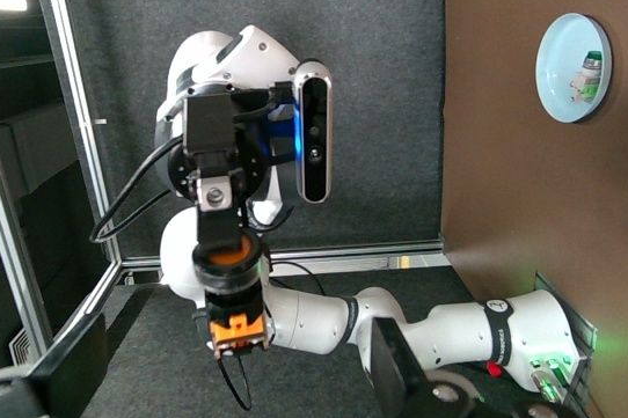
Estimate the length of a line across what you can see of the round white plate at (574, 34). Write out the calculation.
Physical span: about 18.1 cm
Opposite edges: (573, 13), (573, 121)
Span in the image = 121 - 13 = 108 px
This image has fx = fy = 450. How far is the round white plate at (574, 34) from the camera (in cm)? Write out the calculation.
Distance from the camera = focal length * physical span / span in the image = 450 * 18.1 / 108 = 75.4 cm
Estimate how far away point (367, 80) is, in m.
1.48
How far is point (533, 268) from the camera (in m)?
0.96
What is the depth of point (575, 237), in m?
0.81
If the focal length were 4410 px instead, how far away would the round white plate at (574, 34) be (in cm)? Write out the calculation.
Distance from the camera = focal length * physical span / span in the image = 4410 * 18.1 / 108 = 739.1 cm
